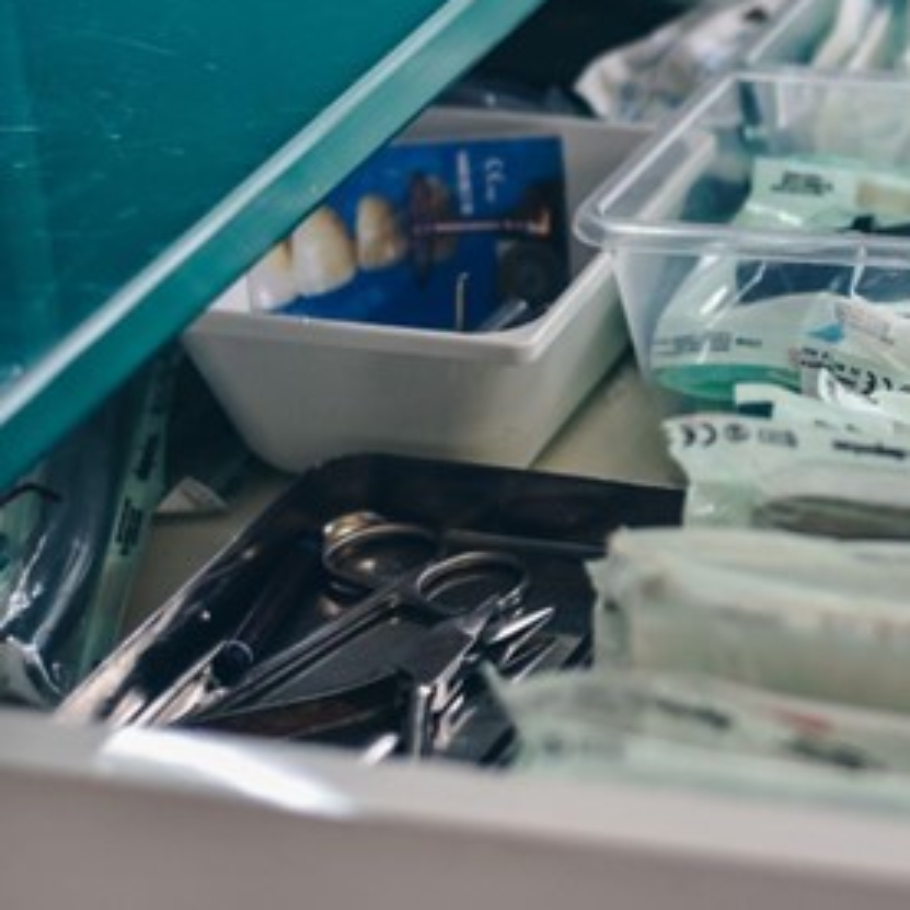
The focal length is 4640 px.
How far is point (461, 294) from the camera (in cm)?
103.9
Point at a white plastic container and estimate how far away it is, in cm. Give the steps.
Location: (425, 366)
Edges: (241, 432), (609, 261)
Size in the image = √((609 - 241)² + (432 - 261)²) = 406 px
Physical size ≈ 8.5 cm
Distance = focal length · physical size / size in the image = 4640 · 8.5 / 406 = 97.1 cm
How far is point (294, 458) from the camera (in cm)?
98.7
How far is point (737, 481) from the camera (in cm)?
87.3
